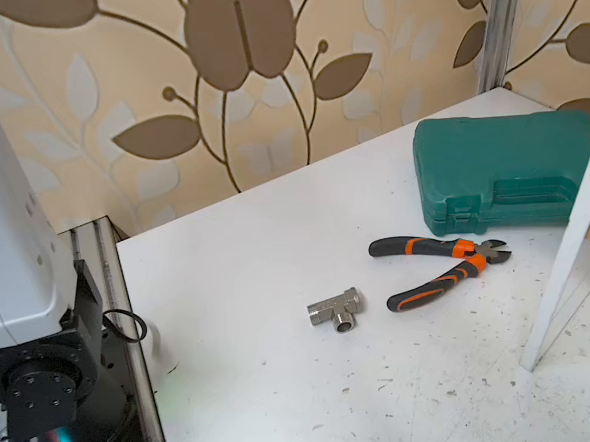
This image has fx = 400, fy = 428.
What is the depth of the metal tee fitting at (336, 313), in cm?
41.6
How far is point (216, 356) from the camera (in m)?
0.400
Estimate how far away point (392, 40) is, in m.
0.657
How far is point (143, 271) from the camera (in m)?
0.495
